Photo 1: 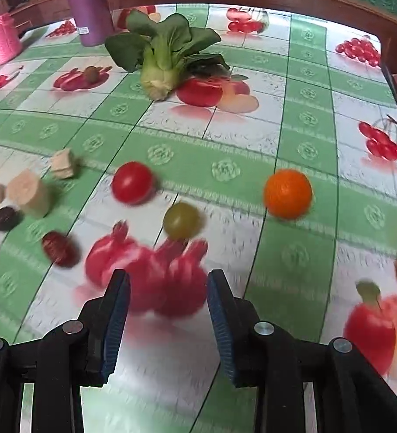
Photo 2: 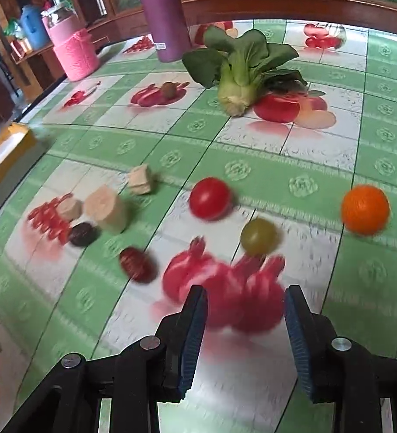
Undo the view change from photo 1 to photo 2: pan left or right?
right
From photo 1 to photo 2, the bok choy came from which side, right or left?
left
